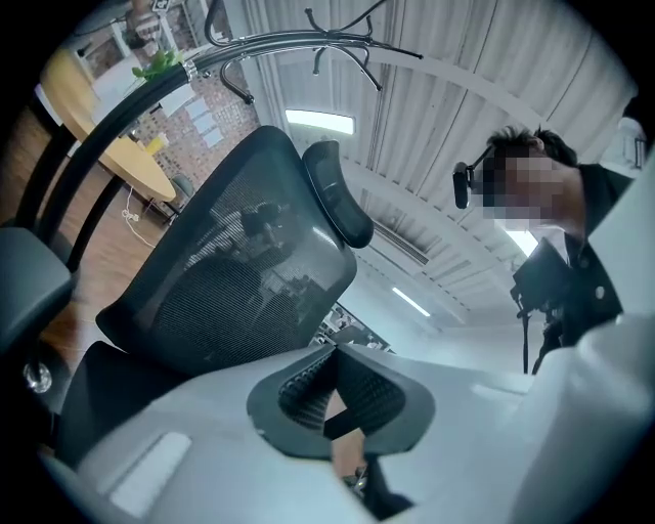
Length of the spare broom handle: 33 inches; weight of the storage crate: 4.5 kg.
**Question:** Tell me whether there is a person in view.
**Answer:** Yes, a person is visible on the right side of the picture.

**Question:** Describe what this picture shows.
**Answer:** A tilted fisheye view of a room with a black mesh office chair, a coat rack, a wooden table, a person with a device on their head, and a white ceiling with lights.

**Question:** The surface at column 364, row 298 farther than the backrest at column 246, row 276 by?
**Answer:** Around 391.9 cm, I think.

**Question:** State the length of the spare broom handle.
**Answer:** The spare broom handle is 33 inches long.

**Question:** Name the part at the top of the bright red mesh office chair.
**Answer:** The mesh chair is black, not red; a headrest.

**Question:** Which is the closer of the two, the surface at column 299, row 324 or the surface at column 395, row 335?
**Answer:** The surface at column 299, row 324 is nearer.

